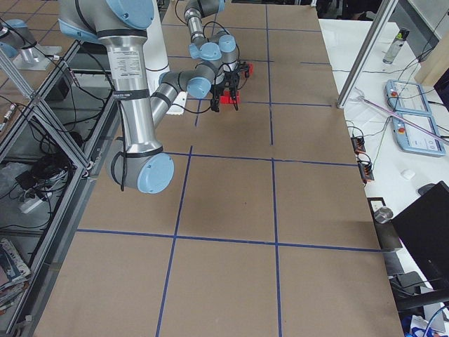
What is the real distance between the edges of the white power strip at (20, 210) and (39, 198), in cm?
14.6
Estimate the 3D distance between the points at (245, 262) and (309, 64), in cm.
131.8
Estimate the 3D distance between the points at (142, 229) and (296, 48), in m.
1.536
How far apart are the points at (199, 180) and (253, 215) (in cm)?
29.1
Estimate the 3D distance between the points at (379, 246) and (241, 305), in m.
0.577
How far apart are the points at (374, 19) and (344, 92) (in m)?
0.363
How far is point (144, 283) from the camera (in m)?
0.926
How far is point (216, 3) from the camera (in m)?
1.475
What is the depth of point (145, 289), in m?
0.914
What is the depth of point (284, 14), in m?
2.062
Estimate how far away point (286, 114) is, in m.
1.415
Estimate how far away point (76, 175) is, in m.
2.048
